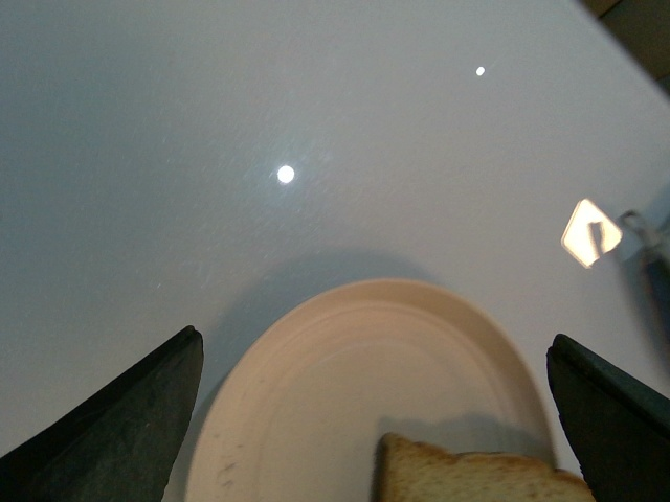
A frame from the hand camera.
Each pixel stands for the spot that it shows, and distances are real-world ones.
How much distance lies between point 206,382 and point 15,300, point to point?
They're about 101 millimetres apart.
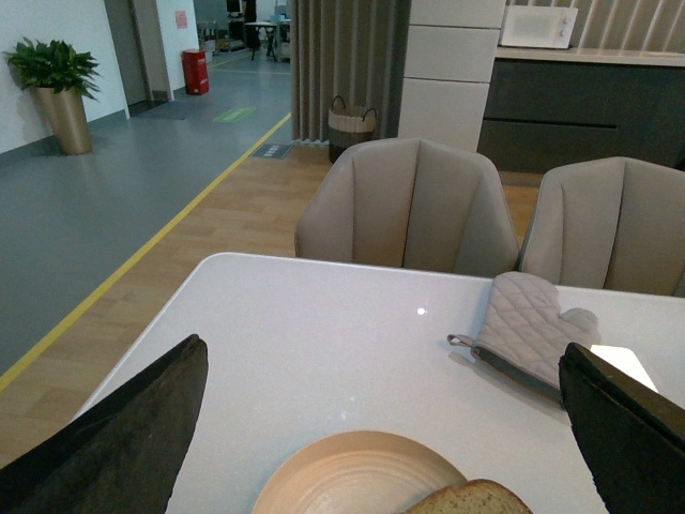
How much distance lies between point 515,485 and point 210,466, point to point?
They're about 320 millimetres apart.
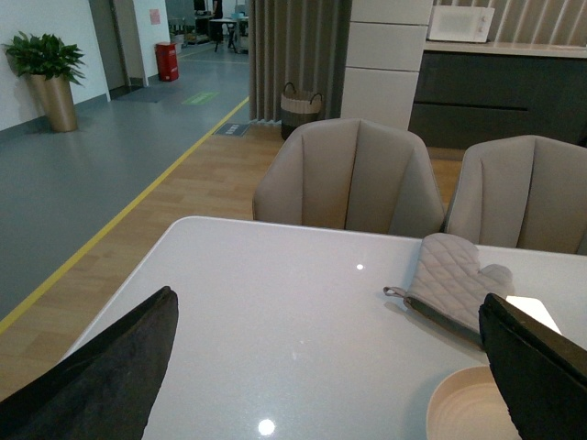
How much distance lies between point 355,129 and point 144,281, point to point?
They're about 589 millimetres apart.
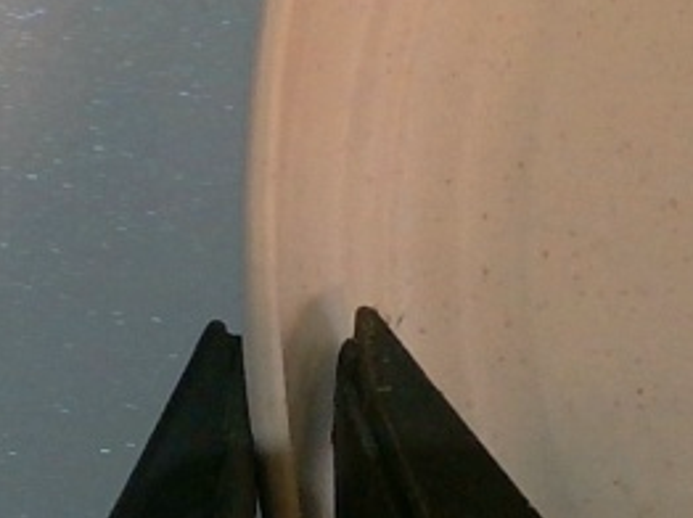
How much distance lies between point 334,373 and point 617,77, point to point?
They're about 44 millimetres apart.
